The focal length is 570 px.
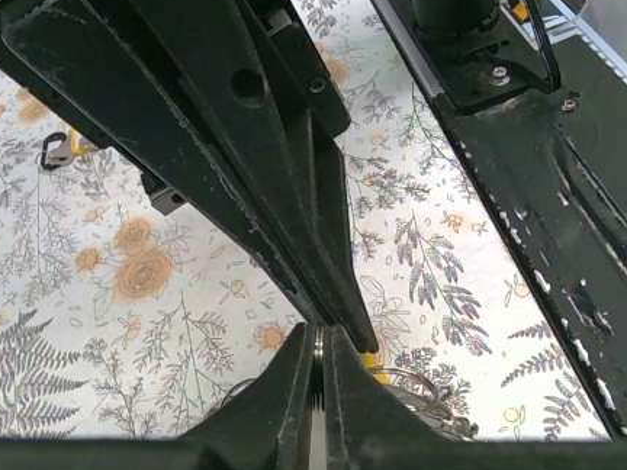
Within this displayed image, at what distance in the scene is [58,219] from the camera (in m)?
0.46

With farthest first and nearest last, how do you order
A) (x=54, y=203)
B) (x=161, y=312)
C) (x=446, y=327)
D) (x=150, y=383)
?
(x=54, y=203) > (x=161, y=312) > (x=150, y=383) > (x=446, y=327)

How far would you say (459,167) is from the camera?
1.241 feet

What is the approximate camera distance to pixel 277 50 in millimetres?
171

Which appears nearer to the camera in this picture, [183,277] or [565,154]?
[565,154]

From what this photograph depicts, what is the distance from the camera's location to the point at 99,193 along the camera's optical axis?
468 mm

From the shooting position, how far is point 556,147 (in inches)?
14.25

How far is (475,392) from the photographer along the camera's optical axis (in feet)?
0.94

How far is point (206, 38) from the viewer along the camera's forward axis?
5.28 inches

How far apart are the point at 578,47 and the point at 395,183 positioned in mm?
170

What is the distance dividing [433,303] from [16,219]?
14.07 inches

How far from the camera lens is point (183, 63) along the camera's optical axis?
0.441ft

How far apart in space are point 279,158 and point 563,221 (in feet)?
0.79

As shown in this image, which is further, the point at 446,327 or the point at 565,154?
the point at 565,154

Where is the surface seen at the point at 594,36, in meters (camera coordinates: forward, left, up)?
(0.412, -0.206, 0.145)

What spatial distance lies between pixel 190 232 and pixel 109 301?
74 millimetres

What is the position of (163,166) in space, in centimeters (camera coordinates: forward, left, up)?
(14.7, 3.8, 1.8)

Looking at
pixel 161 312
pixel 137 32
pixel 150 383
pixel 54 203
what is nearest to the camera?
pixel 137 32

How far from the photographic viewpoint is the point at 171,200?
206 millimetres

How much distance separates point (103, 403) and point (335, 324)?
24.6 cm

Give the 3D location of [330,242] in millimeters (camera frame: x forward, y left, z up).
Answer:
(179, -5, -3)

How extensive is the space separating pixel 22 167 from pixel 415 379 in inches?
16.28

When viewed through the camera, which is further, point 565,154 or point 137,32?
point 565,154
